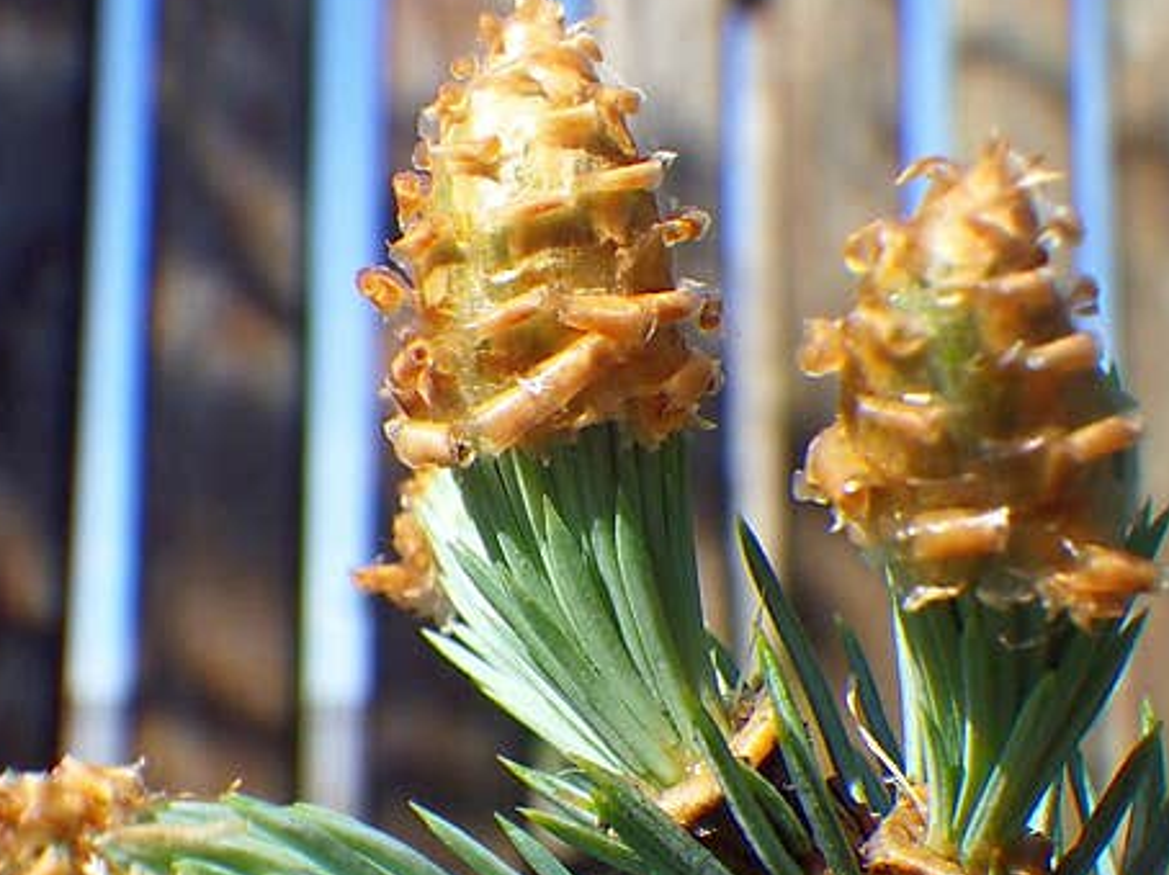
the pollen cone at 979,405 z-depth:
10.6 cm
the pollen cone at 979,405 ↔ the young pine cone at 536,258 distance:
2.2 cm
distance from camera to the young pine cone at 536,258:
11.4 cm
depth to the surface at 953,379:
10.6 cm
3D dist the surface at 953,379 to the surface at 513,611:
2.8 cm
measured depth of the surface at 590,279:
11.5 cm
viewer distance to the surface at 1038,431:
10.7 cm
